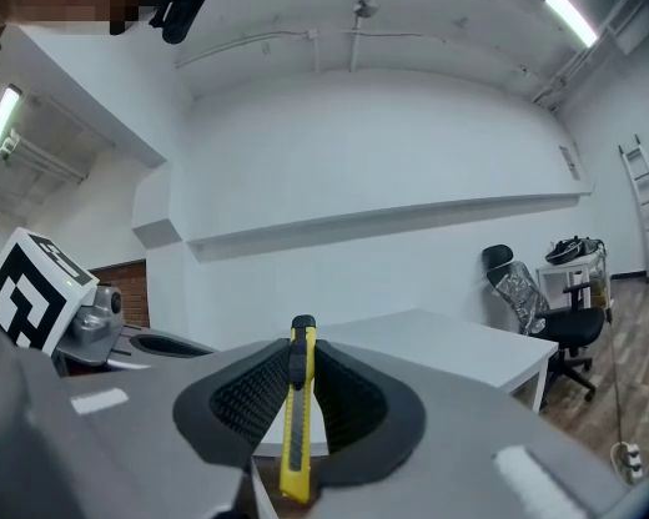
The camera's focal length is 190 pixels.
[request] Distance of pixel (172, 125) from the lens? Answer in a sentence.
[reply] The estimated depth of pixel (172, 125) from the camera is 41.2 inches.
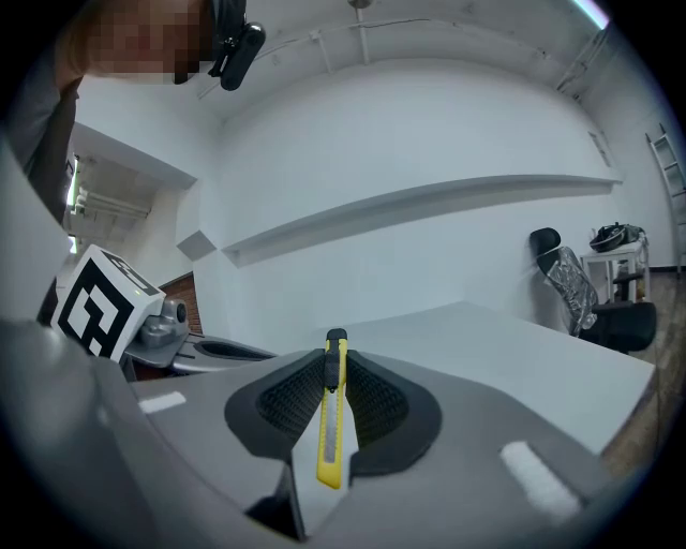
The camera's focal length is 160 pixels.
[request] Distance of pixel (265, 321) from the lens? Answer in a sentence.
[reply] The estimated depth of pixel (265, 321) from the camera is 45.7 inches.
